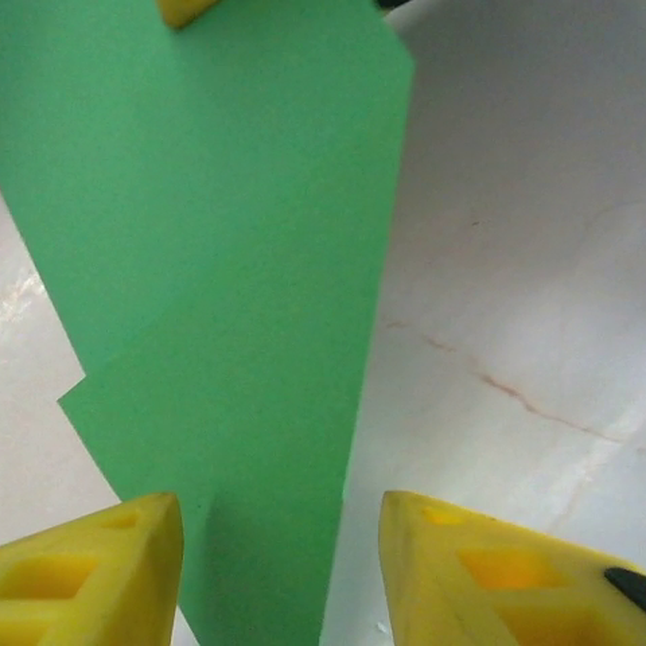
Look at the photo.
The sideways correction needed to align the end effector with the paper at (x=197, y=175) is 2.0cm to the left.
To aim directly at the paper at (x=197, y=175), the end effector must shift, in its own camera frame, up.
For the fingertips to be even with the paper at (x=197, y=175), the arm must advance 6.3cm.
